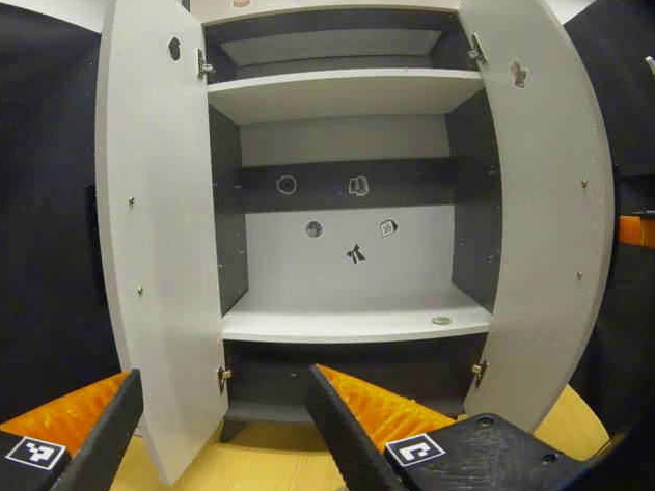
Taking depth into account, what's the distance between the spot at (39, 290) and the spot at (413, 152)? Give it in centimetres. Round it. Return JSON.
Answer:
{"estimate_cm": 106}
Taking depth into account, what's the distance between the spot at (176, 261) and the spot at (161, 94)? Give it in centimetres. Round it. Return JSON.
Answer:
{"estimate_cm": 22}
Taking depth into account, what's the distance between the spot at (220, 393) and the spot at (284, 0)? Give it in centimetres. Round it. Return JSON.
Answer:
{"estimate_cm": 75}
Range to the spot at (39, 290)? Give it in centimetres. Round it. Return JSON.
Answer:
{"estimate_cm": 68}
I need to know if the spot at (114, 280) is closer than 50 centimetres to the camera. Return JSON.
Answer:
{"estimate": true}
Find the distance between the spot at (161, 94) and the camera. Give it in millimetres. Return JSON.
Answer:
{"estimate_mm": 305}
